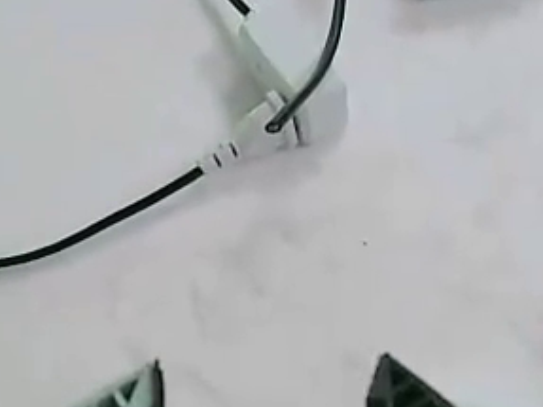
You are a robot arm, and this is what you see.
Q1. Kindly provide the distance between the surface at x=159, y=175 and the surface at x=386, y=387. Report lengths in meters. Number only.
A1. 0.207

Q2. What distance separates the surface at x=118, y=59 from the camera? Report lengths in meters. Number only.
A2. 0.345

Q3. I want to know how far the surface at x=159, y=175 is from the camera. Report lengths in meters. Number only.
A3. 0.318

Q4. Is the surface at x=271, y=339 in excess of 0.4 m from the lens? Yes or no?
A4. No.

